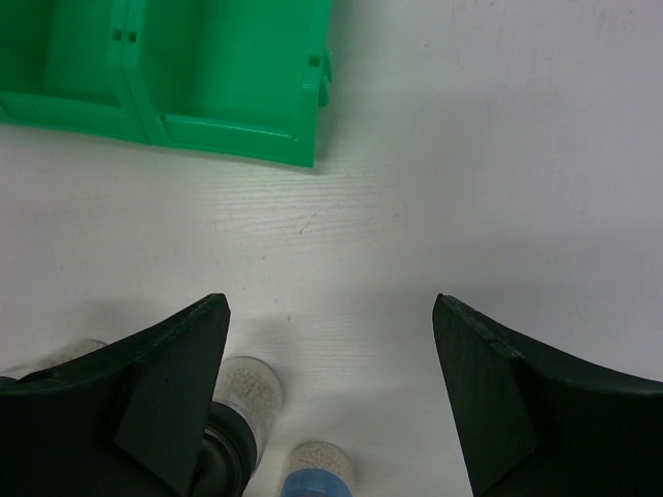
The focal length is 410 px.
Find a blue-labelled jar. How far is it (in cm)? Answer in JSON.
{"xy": [316, 474], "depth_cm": 28.0}
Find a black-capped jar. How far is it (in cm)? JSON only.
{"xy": [249, 387], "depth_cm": 27.8}
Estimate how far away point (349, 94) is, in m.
0.312
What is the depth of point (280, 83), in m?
0.313
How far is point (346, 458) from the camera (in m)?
0.322
